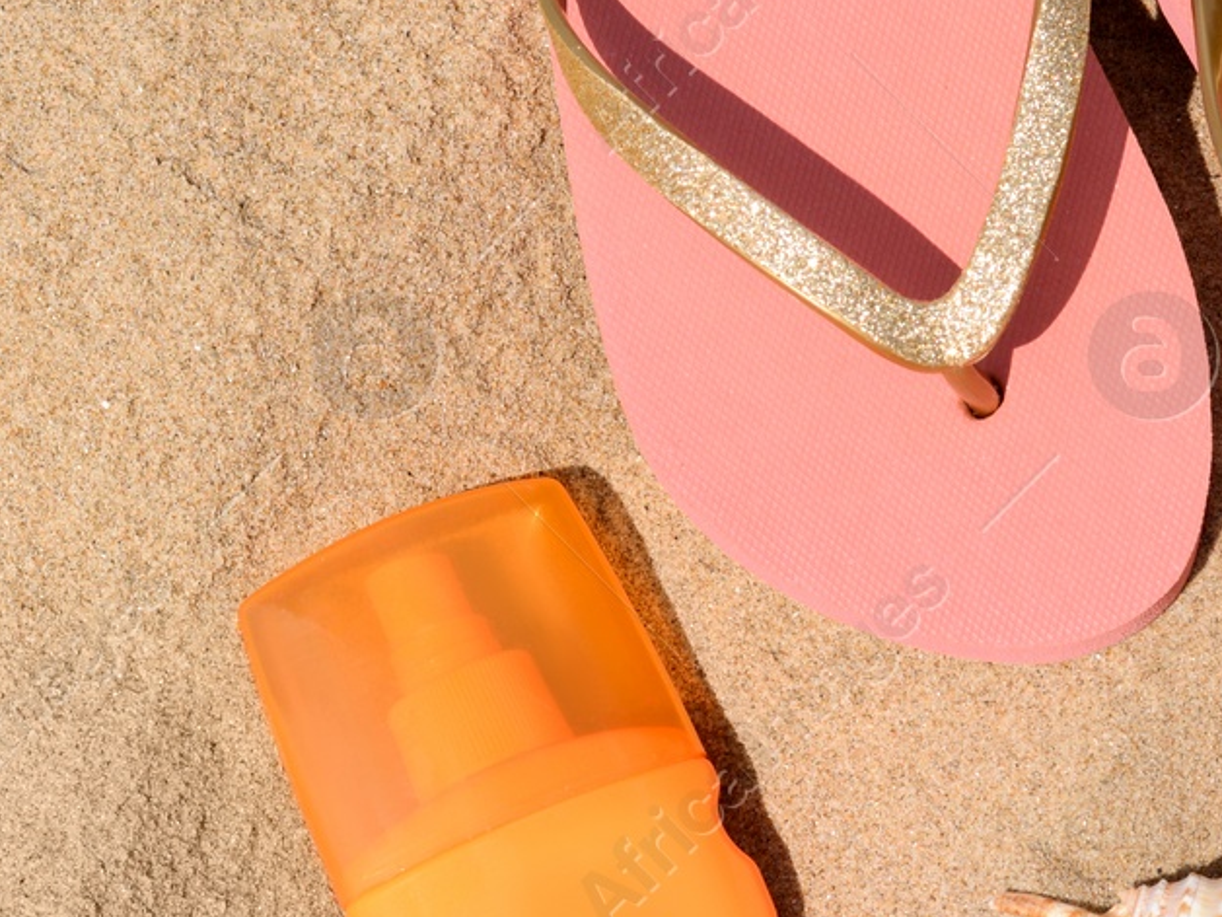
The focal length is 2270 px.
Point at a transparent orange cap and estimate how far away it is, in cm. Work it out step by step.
Pixel: (454, 678)
Endpoints: (277, 740), (635, 616)
Size in the image = √((635 − 277)² + (740 − 616)²) = 379 px
Actual size ≈ 6.0 cm
Depth = focal length × actual size ÷ size in the image = 2270 × 6.0 ÷ 379 = 35.9 cm
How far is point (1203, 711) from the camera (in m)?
0.383
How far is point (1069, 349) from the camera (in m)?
0.376
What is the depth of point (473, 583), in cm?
36.2
